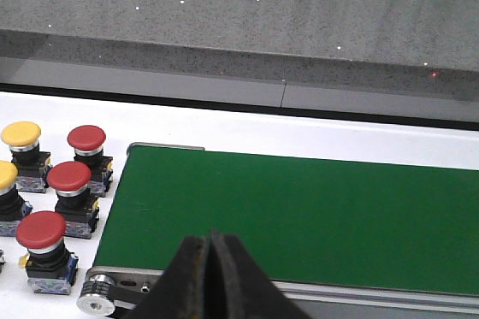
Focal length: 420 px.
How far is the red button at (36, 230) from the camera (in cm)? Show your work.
Physical size: about 3.7 cm
Opposite edges: (16, 230), (64, 230)
Apparent size = 64 - 16 = 48 px
Distance = focal length * physical size / apparent size = 420 * 3.7 / 48 = 32.4 cm
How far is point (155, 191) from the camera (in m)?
0.382
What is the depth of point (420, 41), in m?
0.587
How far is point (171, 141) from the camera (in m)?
0.547
